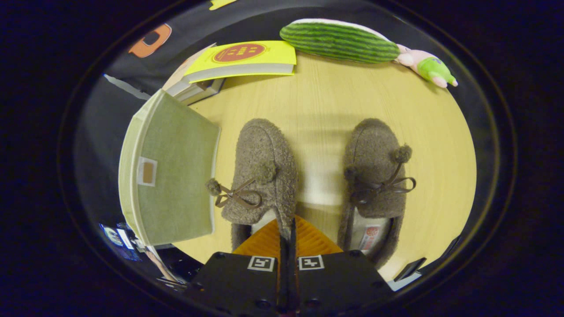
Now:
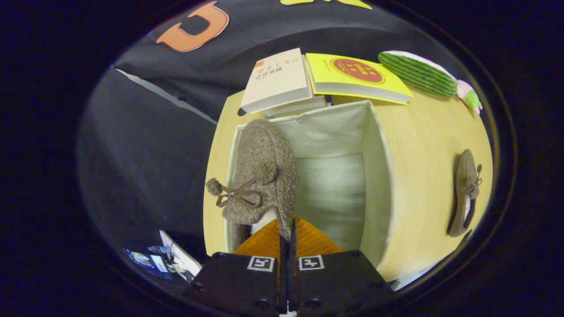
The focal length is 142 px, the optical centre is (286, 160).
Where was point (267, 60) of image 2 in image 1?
[191, 57]
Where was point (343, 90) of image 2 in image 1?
[207, 76]
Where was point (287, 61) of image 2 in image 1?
[194, 58]
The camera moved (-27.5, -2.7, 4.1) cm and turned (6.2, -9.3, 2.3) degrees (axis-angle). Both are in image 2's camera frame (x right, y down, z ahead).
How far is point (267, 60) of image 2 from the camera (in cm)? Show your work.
Same point in image 1: (191, 57)
Lens distortion: too large to triangulate
Depth ≈ 35.8 cm
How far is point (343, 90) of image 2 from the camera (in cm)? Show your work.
Same point in image 1: (207, 76)
Lens distortion: too large to triangulate
Depth ≈ 24.6 cm
